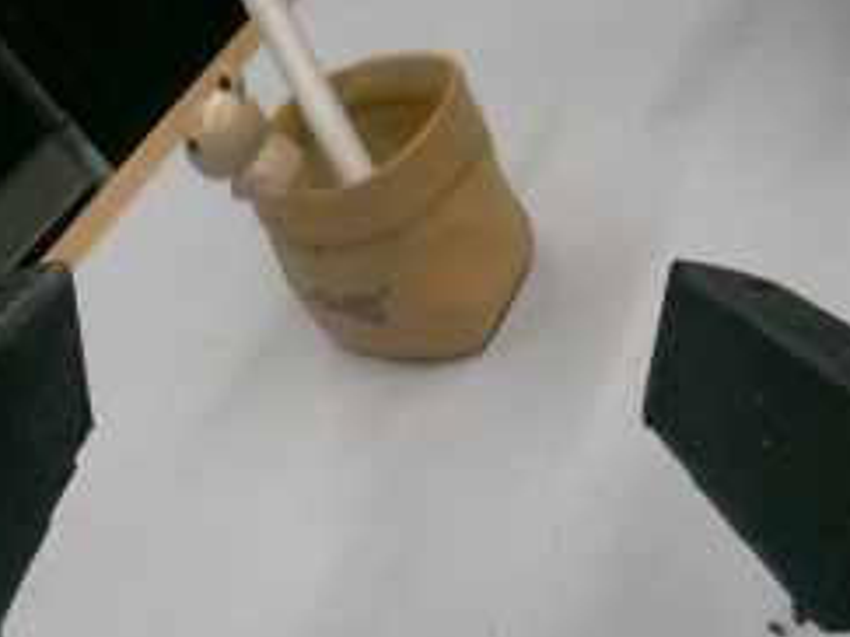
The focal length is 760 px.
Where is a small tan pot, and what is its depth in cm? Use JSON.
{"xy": [404, 246], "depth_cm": 22.0}
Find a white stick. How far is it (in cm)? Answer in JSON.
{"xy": [309, 82], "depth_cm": 24.7}
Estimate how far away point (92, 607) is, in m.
0.262
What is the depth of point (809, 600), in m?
0.078
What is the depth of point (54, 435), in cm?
9.5
